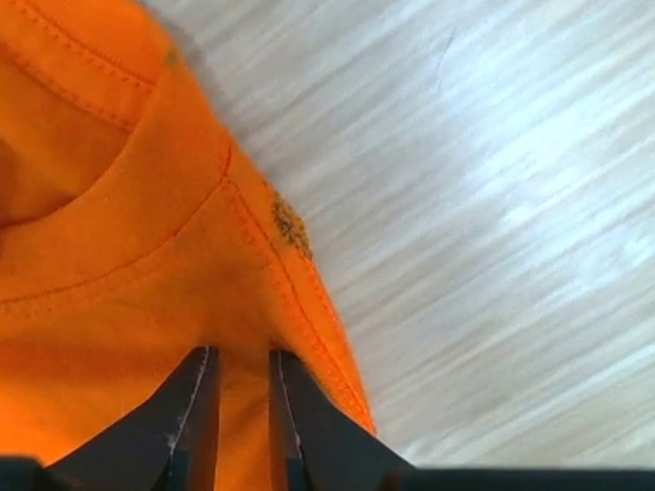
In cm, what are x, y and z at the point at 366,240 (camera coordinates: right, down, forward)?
(0.8, -0.1, 14.5)

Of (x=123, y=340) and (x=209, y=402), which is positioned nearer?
(x=209, y=402)

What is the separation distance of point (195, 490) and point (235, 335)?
5.0 cm

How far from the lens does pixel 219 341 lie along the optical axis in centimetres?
15.0

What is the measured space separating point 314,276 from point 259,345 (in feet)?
0.07

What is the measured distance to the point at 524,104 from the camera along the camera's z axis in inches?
5.53

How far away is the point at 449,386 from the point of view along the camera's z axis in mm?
155

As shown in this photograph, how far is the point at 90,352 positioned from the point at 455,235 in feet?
0.28

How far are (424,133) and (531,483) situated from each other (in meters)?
0.11

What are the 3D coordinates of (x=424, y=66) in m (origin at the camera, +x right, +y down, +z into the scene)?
(0.019, -0.035, 0.138)

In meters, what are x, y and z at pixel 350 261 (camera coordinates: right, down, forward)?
(0.005, 0.003, 0.146)

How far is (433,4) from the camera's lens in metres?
0.14

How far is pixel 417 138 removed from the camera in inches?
5.54

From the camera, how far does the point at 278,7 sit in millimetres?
133

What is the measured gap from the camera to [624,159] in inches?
5.68

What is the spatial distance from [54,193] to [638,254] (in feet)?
0.41

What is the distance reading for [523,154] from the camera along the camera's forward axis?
14.3 cm

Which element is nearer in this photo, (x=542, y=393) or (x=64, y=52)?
(x=64, y=52)

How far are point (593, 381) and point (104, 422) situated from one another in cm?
11.3

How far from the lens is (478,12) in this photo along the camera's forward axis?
0.14 meters
